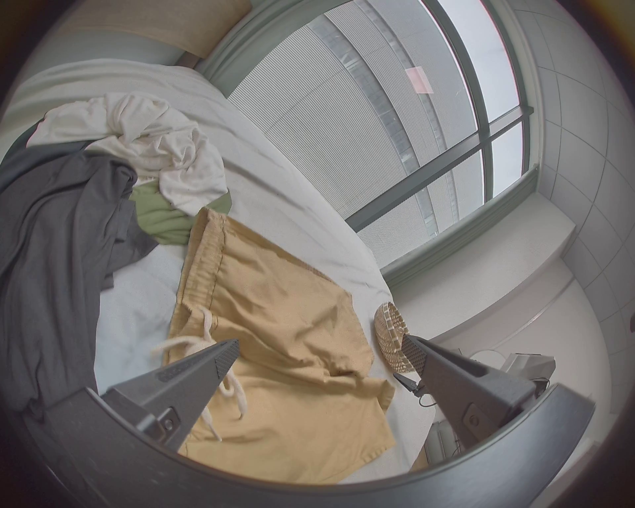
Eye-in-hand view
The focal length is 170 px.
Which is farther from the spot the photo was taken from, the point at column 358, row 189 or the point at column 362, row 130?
the point at column 358, row 189

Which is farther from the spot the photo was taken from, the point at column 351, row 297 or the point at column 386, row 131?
the point at column 386, row 131

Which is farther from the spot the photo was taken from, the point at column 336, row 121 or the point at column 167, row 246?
the point at column 336, row 121

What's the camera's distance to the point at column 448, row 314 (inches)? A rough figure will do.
61 inches

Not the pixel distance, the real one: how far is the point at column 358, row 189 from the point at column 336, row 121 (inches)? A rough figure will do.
22 inches

